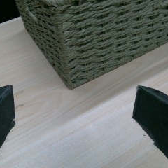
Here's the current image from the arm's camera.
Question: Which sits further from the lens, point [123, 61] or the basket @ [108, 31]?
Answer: point [123, 61]

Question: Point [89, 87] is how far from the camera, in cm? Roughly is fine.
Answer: 23

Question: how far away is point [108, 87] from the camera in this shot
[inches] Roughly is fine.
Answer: 9

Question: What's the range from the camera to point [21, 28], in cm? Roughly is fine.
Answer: 38

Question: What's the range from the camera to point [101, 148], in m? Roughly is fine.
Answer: 0.17

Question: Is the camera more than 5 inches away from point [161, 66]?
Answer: Yes.

